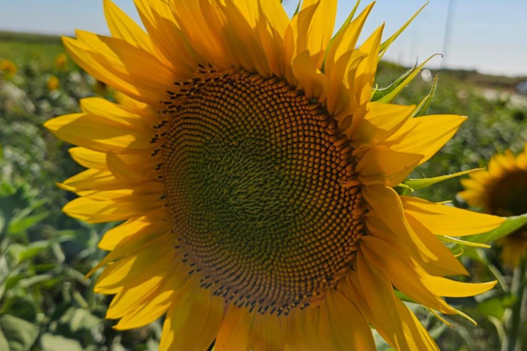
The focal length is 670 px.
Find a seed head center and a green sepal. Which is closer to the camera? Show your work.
Seed head center: pixel (259, 189), depth ≈ 30.6 cm
Green sepal: pixel (432, 181), depth ≈ 26.2 cm
Compare the depths: 26.2 < 30.6
Answer: green sepal
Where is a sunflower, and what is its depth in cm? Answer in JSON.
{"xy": [261, 185], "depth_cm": 30.6}
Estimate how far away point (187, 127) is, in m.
0.340
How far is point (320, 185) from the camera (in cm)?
30.1
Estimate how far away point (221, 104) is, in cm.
32.8
